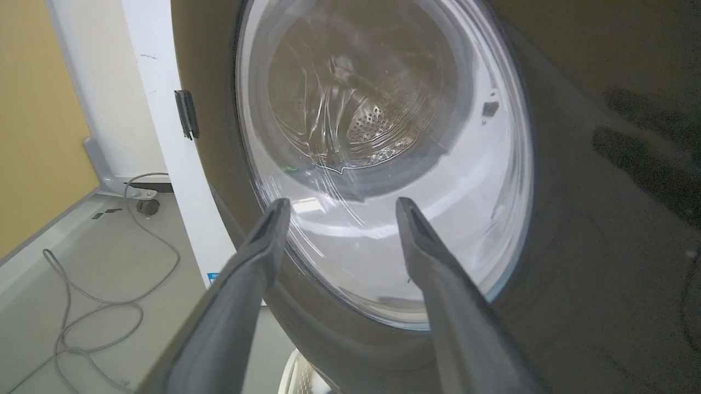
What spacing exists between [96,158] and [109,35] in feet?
1.331

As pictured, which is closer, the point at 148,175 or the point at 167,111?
the point at 167,111

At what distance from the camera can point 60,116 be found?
74.4 centimetres

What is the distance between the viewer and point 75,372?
48.6cm

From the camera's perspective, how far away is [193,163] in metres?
0.408

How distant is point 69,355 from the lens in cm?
51.2

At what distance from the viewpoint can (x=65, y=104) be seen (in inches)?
29.73

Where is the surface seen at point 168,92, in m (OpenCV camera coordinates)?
(-0.241, -0.132, 0.353)

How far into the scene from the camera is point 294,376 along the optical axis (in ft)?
1.239

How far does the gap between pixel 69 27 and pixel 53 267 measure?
0.687 metres

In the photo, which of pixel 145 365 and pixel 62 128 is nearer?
pixel 145 365

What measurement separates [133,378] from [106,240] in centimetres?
50.7

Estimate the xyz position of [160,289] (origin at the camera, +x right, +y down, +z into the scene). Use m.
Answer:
(-0.473, 0.252, 0.664)

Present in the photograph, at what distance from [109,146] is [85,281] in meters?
0.487

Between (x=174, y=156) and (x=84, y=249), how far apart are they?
0.686m

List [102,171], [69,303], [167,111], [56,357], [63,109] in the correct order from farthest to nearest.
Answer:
1. [102,171]
2. [63,109]
3. [69,303]
4. [56,357]
5. [167,111]

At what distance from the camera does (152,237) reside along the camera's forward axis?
2.710 feet

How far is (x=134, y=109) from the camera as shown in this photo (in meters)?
0.856

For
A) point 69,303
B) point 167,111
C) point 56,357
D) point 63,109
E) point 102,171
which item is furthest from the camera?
point 102,171

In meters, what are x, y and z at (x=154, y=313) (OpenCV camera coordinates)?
(-0.452, 0.288, 0.610)

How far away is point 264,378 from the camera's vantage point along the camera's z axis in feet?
1.642

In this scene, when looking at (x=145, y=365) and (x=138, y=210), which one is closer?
(x=145, y=365)

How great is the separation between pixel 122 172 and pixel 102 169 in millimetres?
73
